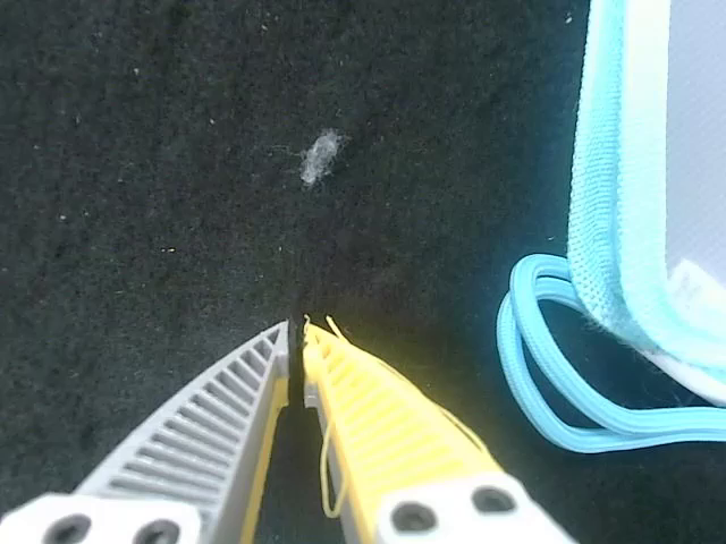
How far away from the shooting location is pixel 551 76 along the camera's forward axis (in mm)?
154

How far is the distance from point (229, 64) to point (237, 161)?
0.028 meters

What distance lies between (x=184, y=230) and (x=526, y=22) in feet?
0.389

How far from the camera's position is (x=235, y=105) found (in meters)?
0.150

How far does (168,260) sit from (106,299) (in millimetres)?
20

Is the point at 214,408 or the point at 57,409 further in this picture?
the point at 57,409

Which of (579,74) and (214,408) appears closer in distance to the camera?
(214,408)

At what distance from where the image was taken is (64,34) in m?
0.150

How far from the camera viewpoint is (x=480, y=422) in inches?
5.71

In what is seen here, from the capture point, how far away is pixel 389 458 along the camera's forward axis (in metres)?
0.091

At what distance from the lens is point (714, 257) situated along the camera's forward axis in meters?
0.148

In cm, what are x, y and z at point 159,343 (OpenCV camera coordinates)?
(-5.3, 2.2, 14.4)

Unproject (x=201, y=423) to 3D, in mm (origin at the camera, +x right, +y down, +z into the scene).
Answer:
(-29, 30, 99)

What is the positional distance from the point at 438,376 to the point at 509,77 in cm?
9.0

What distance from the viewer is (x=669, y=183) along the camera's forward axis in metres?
0.150

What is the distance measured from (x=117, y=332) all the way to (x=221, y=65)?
0.082 meters

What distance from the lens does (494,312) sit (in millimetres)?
147

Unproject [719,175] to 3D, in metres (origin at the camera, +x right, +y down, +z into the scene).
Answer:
(0.108, -0.026, 0.151)

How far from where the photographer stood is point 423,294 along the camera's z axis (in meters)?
0.143

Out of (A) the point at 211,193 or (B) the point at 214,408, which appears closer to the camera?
(B) the point at 214,408

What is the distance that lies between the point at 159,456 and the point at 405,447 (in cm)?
4.3
